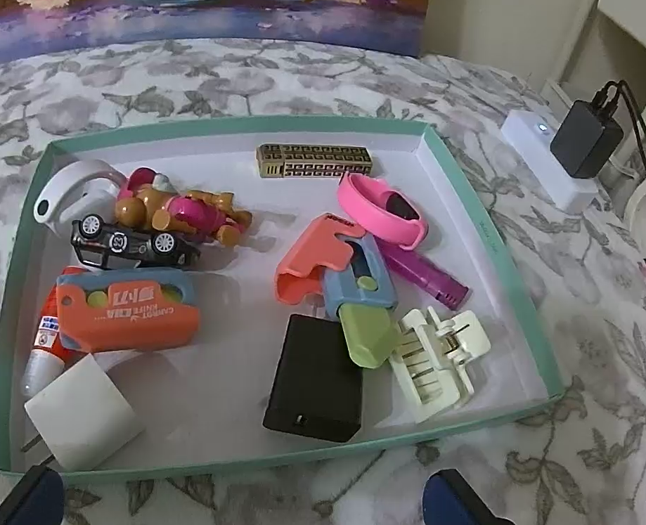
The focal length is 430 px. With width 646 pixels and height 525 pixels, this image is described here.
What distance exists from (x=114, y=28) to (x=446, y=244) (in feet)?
1.398

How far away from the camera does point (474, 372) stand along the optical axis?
234 mm

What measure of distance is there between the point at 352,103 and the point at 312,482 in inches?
12.56

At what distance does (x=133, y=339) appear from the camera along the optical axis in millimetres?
184

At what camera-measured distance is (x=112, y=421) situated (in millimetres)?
157

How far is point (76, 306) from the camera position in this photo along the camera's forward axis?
173mm

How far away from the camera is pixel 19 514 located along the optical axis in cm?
6.2

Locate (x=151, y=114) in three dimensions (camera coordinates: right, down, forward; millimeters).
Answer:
(-137, -130, 331)

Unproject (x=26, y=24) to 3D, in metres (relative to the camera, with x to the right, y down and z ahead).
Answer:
(-0.326, -0.311, 0.373)

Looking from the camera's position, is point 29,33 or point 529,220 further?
point 29,33

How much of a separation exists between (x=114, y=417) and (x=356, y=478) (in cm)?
11.6

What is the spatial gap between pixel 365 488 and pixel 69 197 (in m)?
0.219

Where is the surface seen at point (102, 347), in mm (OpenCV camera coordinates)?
(-101, 37, 177)

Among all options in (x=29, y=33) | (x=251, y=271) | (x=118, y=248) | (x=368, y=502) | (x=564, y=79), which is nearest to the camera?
(x=368, y=502)

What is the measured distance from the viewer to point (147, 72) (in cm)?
37.8

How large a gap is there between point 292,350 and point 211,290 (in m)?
0.069

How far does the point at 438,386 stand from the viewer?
0.204m

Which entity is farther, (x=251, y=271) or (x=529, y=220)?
(x=529, y=220)

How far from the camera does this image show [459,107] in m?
0.428

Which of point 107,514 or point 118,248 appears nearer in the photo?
point 107,514

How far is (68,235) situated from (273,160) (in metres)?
0.141

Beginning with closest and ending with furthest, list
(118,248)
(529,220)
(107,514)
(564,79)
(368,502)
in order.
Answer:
(107,514) → (368,502) → (118,248) → (529,220) → (564,79)

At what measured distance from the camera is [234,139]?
303 millimetres
